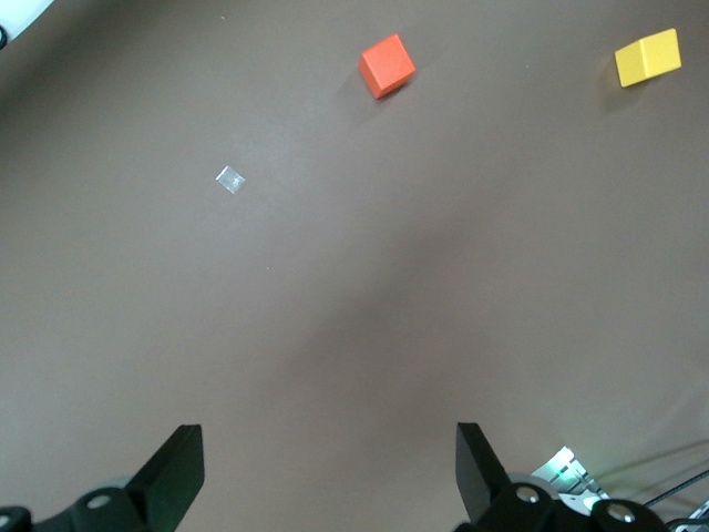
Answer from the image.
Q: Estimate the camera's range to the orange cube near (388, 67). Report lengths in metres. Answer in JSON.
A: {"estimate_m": 0.519}
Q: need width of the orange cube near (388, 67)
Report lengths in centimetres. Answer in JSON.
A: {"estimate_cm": 5.9}
